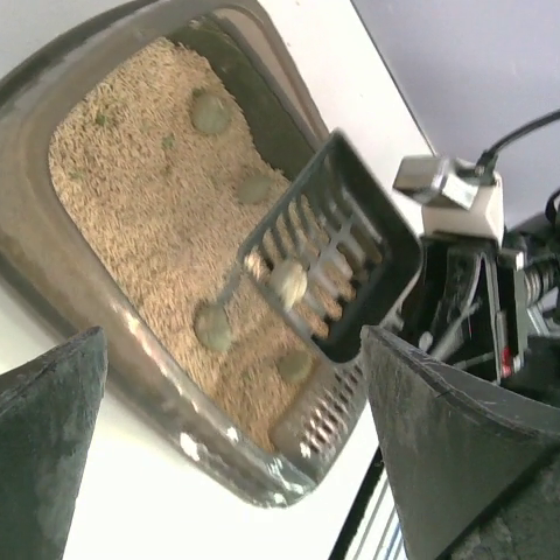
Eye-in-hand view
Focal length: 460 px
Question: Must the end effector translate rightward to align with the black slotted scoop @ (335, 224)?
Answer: Yep

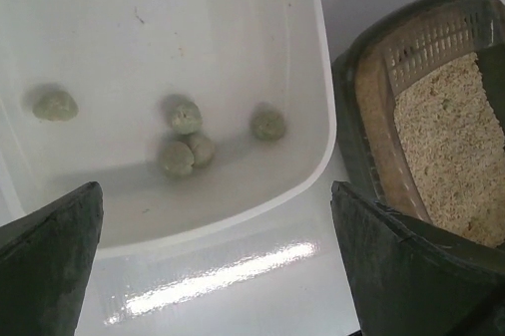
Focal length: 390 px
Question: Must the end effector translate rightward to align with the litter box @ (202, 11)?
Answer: Nope

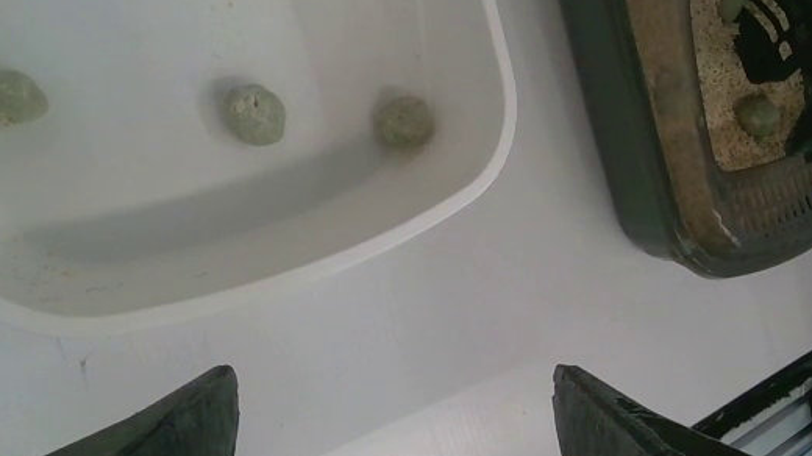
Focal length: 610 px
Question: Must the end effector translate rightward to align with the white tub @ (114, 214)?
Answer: Nope

